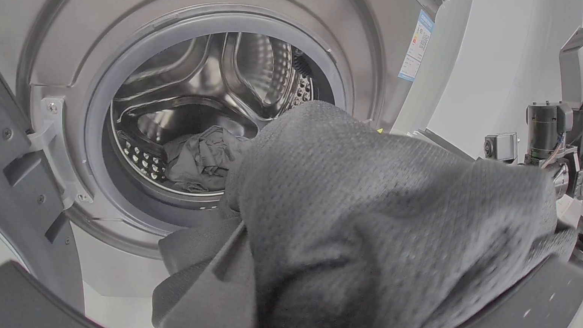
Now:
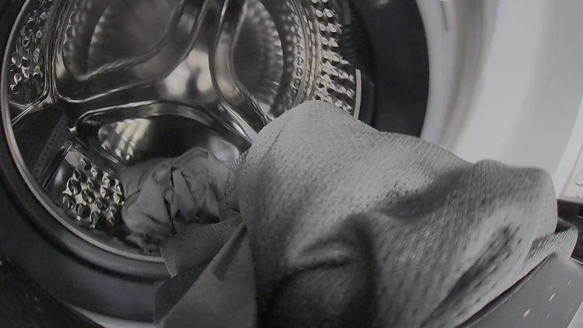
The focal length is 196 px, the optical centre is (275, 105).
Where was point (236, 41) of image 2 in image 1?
[237, 48]
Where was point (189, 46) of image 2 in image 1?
[204, 56]
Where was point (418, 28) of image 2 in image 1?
[314, 65]
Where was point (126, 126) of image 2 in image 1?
[155, 115]
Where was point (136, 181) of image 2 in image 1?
[175, 150]
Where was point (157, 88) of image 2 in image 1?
[181, 87]
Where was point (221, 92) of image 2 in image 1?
[228, 85]
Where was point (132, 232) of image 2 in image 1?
[176, 182]
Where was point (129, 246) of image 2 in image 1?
[176, 190]
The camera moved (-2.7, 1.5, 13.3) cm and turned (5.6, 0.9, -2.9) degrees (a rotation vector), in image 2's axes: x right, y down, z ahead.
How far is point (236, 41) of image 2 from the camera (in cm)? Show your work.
In image 1: (237, 48)
Lens distortion: small
With the camera's turn undone = (237, 48) rotated by (-5.6, -0.9, 2.9) degrees = (237, 66)
Parallax in y = 66 - 41 = 25 px
Pixels from centre = 66 - 105 = -39 px
Depth = (focal length * move down - pixels from centre * move ahead) / parallax = (196 * 1.5 - (-39) * 13.3) / 25 = (294 - (-518.7)) / 25 = 812.7 / 25 = 32.5 cm
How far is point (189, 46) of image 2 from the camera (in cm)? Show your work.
In image 1: (204, 56)
Lens distortion: too large to triangulate
Depth ≈ 28.3 cm
